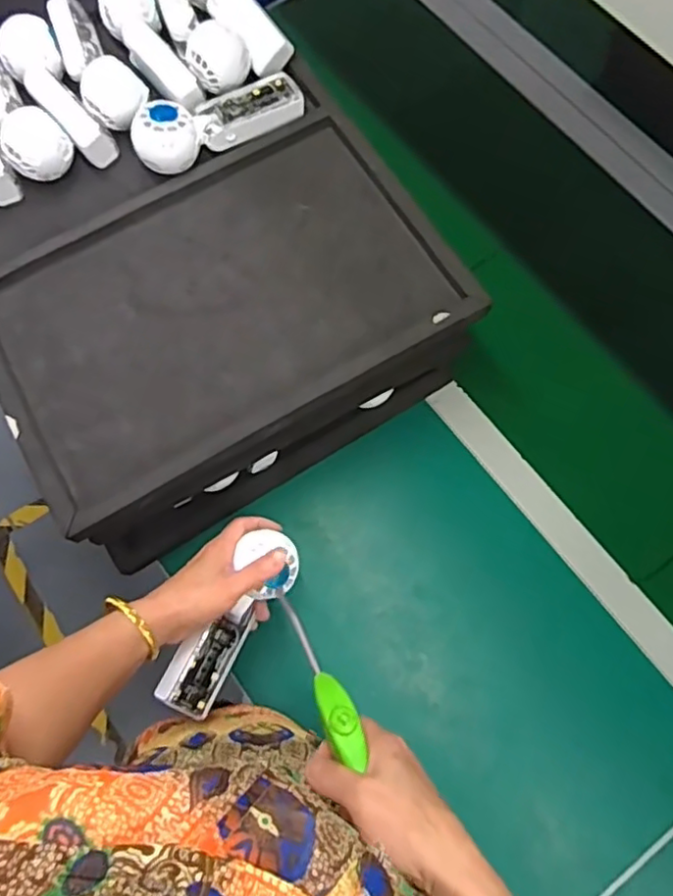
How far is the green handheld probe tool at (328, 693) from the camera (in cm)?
45.9
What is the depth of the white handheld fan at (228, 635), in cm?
56.6
